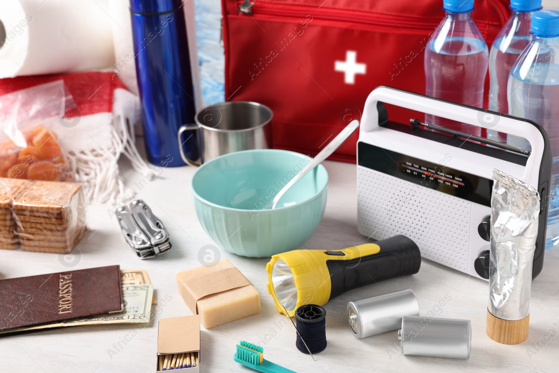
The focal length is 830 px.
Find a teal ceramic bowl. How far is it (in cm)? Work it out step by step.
Pixel: (251, 193)
Edges: (194, 199), (325, 202)
Size in pixels = √((325 - 194)² + (202 - 199)²) = 131 px
Real size ≈ 13.9 cm
Distance = focal length · real size / size in pixels = 830 · 13.9 / 131 = 88.1 cm
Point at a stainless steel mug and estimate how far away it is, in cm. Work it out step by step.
Pixel: (230, 129)
Edges: (178, 143), (271, 118)
Size in pixels = √((271 - 178)² + (143 - 118)²) = 96 px
Real size ≈ 11.7 cm
Distance = focal length · real size / size in pixels = 830 · 11.7 / 96 = 101.2 cm
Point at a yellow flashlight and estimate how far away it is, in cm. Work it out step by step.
Pixel: (338, 271)
Edges: (268, 286), (419, 252)
Size in pixels = √((419 - 268)² + (286 - 252)²) = 155 px
Real size ≈ 14.7 cm
Distance = focal length · real size / size in pixels = 830 · 14.7 / 155 = 78.7 cm
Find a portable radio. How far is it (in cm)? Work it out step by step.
Pixel: (443, 177)
Edges: (357, 152), (546, 209)
Size in pixels = √((546 - 357)² + (209 - 152)²) = 197 px
Real size ≈ 19.5 cm
Distance = focal length · real size / size in pixels = 830 · 19.5 / 197 = 82.2 cm
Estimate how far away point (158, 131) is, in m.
1.06
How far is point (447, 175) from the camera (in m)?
0.80
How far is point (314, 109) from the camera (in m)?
1.04
